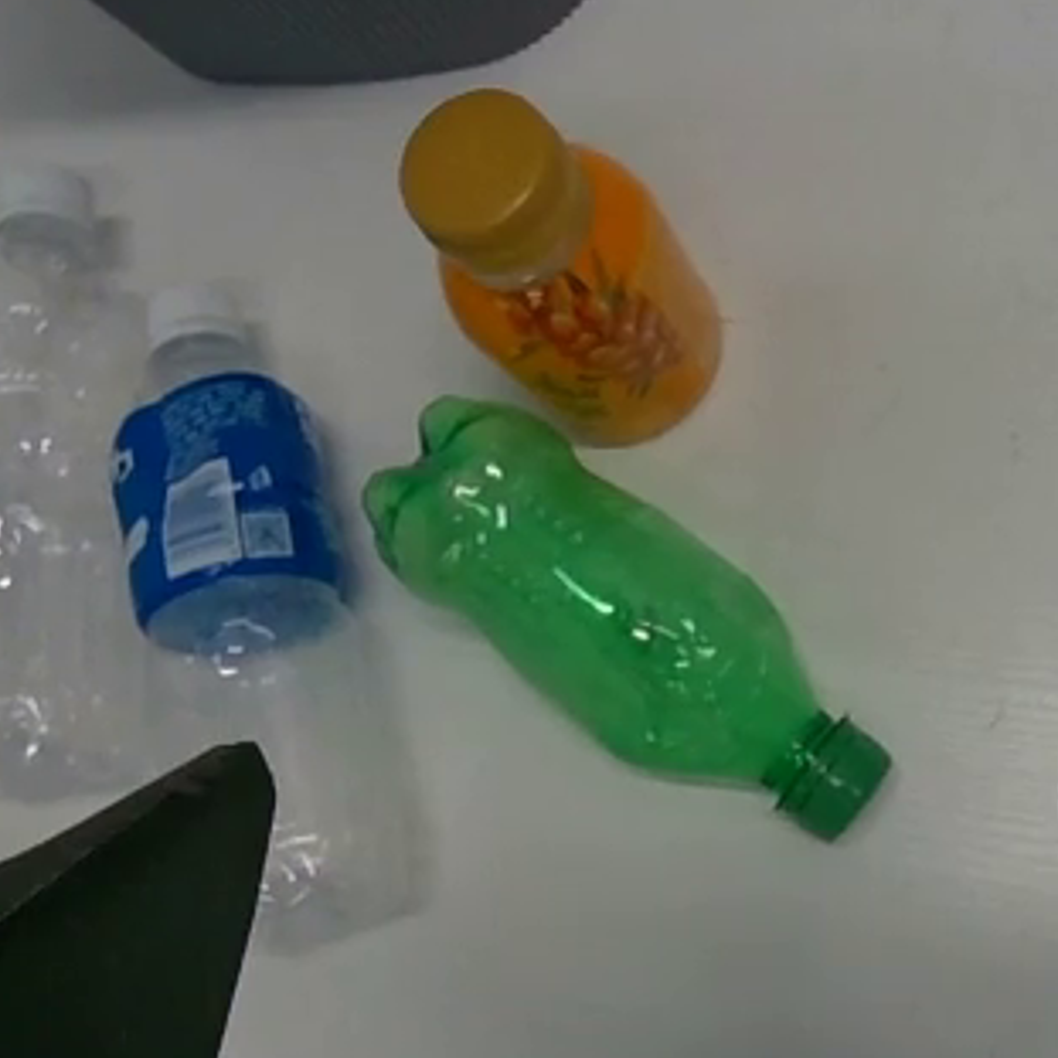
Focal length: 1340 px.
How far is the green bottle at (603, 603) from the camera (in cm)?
36.5
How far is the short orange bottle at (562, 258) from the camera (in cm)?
32.3
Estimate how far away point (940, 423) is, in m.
0.385
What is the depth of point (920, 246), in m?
0.399
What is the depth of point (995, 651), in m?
0.366
